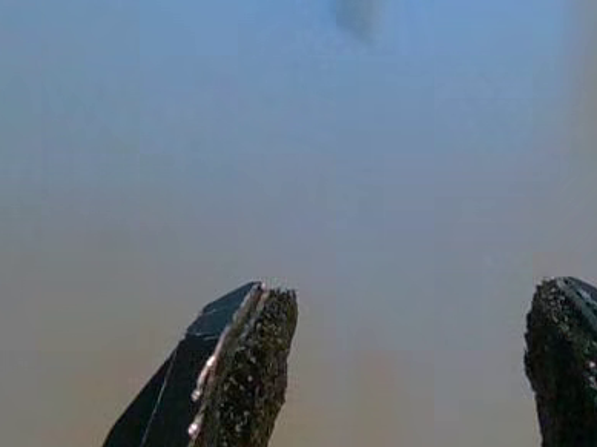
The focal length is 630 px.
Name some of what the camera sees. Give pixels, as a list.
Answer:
- bare wall (75,89)

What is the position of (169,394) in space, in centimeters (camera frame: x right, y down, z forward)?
(-1.6, 2.1, 8.0)

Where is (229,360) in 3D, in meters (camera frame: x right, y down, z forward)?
(-0.009, 0.019, 0.087)

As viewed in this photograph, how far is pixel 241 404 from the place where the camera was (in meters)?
0.09

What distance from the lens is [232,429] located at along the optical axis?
84mm

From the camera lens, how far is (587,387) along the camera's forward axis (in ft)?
0.26

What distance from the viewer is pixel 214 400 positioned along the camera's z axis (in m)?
0.08

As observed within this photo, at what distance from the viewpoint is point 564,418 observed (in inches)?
3.44

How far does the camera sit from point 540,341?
0.345 feet

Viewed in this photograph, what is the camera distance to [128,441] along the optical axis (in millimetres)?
76

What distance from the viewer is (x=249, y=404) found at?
0.09 meters
